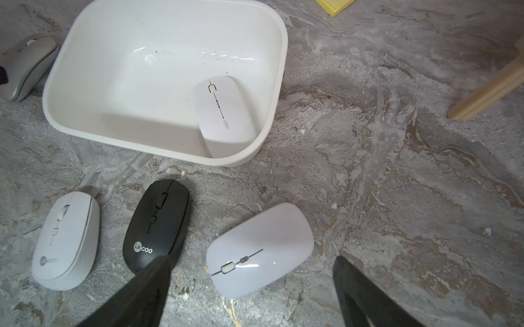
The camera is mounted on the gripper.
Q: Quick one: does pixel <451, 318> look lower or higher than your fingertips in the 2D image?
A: Lower.
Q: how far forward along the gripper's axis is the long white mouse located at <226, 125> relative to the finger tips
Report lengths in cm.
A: Approx. 13.3cm.
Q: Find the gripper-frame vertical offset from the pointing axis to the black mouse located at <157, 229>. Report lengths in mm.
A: Down 54mm.
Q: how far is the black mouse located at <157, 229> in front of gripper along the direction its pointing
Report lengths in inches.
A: Approx. 2.9in.
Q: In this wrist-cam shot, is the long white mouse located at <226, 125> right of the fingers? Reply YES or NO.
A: NO.
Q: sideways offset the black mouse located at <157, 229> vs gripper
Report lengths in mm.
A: Left 97mm.
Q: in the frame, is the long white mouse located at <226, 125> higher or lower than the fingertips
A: Higher.
